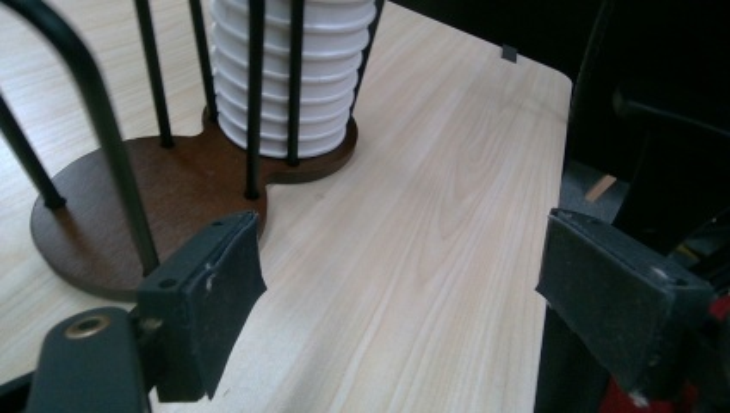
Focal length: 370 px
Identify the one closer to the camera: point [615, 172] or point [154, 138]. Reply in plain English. Depth-wise, of point [615, 172] and point [154, 138], the nearer is point [154, 138].
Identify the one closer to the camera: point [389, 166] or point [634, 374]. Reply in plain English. Depth-wise, of point [389, 166] and point [634, 374], the nearer is point [634, 374].
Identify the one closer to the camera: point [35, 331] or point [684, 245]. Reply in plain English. Depth-wise, of point [35, 331] and point [684, 245], the nearer is point [35, 331].
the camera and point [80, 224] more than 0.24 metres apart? No
